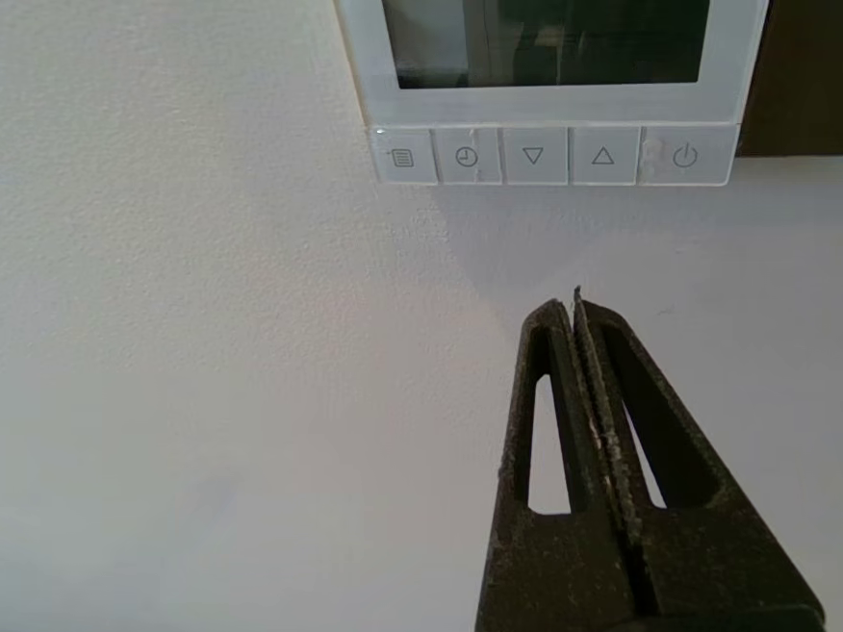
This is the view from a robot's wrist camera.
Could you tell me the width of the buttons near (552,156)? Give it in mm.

15mm.

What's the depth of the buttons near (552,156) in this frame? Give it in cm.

14.4cm.

